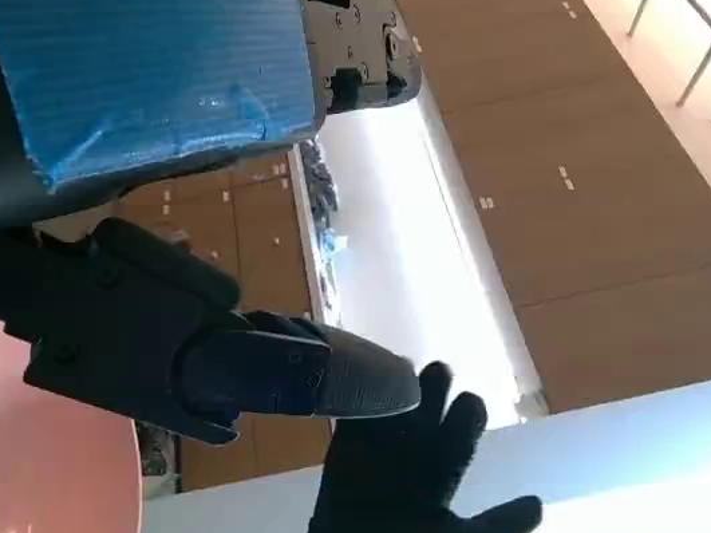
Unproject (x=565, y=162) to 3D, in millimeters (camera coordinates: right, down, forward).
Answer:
(853, -422, 2156)

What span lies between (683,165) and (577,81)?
58.4cm

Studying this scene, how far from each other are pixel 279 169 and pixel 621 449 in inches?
67.48

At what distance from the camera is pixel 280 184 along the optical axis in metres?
2.233

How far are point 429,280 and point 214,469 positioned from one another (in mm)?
1133

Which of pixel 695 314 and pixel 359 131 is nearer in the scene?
pixel 695 314

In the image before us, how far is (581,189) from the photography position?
209.0 cm

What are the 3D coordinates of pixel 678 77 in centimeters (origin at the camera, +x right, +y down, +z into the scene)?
(169.1, -99.5, 278.3)

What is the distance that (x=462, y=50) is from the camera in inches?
99.75

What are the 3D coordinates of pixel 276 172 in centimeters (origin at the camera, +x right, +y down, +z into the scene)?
(-34.4, -41.0, 226.0)

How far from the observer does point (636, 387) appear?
1.727 meters

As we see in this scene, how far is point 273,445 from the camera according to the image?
172.9 cm

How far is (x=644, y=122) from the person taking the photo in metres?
2.185

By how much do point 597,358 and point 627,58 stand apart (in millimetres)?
1950

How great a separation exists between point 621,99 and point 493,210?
0.778 metres

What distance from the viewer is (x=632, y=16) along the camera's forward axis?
9.970 ft

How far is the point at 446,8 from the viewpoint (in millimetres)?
2686

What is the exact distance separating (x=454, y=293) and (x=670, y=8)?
2194 millimetres

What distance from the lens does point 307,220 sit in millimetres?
2151

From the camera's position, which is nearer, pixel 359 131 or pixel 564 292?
pixel 564 292
